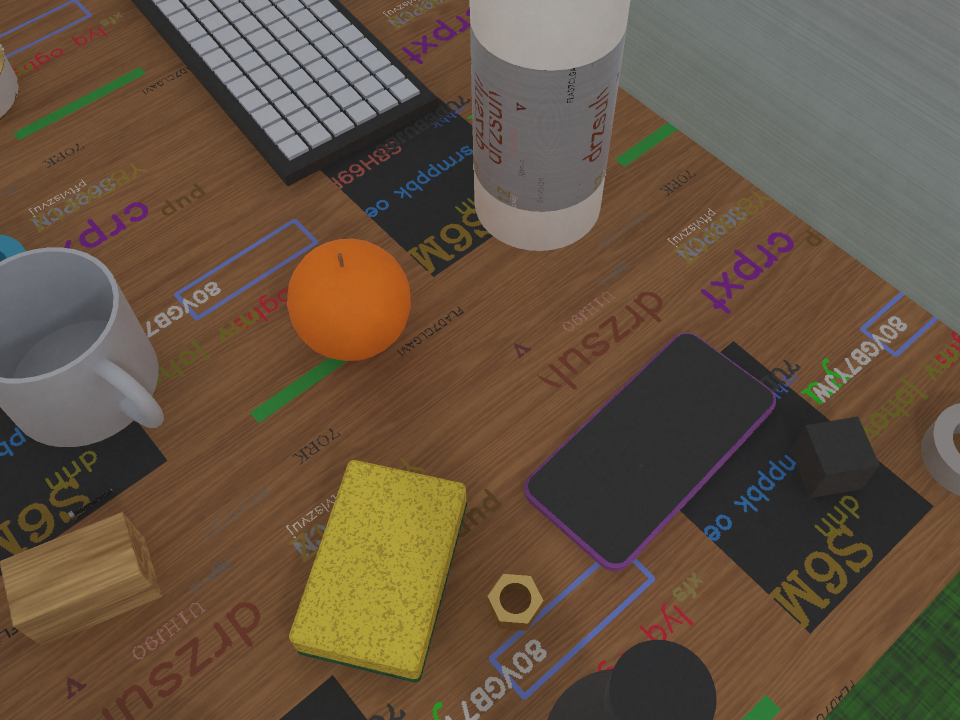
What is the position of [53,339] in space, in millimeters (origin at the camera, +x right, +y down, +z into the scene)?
(-270, -13, 608)

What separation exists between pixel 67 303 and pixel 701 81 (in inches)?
22.76

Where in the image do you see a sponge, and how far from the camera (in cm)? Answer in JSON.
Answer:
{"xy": [381, 571], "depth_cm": 50.1}

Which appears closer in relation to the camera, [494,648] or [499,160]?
[494,648]

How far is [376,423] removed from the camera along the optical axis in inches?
22.74

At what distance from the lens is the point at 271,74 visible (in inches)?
28.16

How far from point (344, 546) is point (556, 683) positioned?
0.132 m

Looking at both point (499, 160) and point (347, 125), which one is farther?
point (347, 125)

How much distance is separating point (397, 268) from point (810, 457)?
0.262m

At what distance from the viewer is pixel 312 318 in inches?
21.79

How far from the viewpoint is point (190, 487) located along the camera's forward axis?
21.92 inches

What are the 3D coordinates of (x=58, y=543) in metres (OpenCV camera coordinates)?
(-0.219, 0.095, 0.498)

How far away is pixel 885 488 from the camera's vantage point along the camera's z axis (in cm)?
55.1

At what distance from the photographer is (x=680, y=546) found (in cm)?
53.4

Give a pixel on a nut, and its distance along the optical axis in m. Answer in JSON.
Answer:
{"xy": [519, 586], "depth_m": 0.514}

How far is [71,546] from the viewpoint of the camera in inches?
19.57

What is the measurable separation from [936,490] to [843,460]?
70 millimetres

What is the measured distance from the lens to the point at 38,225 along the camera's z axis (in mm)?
663

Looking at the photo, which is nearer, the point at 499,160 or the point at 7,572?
the point at 7,572
